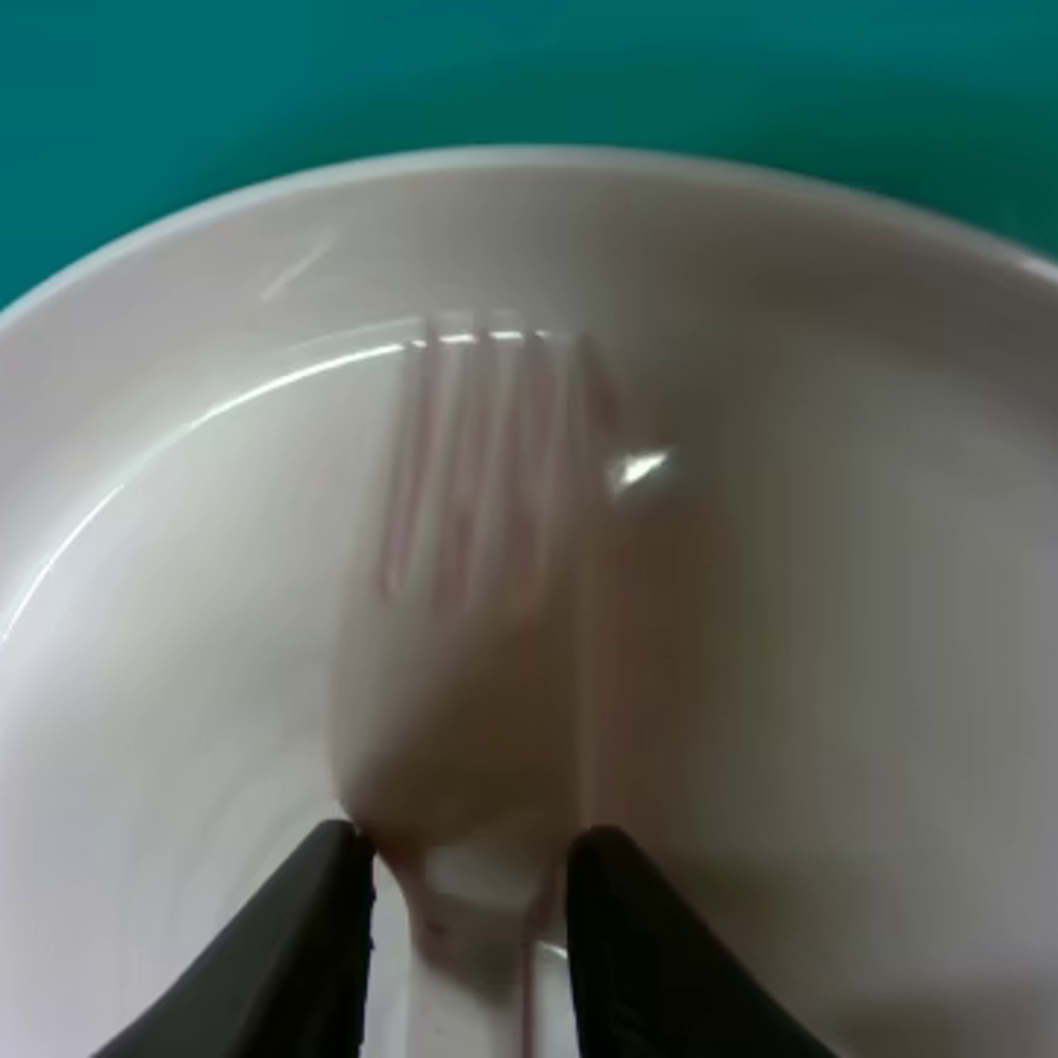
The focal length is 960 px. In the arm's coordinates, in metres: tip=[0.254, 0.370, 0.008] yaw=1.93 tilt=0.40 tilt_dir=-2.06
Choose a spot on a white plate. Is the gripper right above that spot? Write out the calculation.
White plate: pixel (1006, 774)
Where the gripper would land: (482, 840)
Error right in the image ≈ 0.049 m
Error up in the image ≈ 0.014 m
Image right, in the arm's axes = (cos(yaw), sin(yaw)) = (cos(1.93), sin(1.93)) = (-0.352, 0.936)
Image up, in the arm's axes = (-sin(yaw), cos(yaw)) = (-0.936, -0.352)
Move = error right × image right + error up × image up = 0.049 × (-0.352, 0.936) + 0.014 × (-0.936, -0.352) = (-0.030, 0.041) m
Goal = tip + move = (0.254, 0.370) + (-0.030, 0.041) = (0.224, 0.411) m
Distance to move = √((-0.030)² + 0.041²) = 0.051 m
Lined up (within 0.02 m)? 0.051 ≥ 0.02, so no
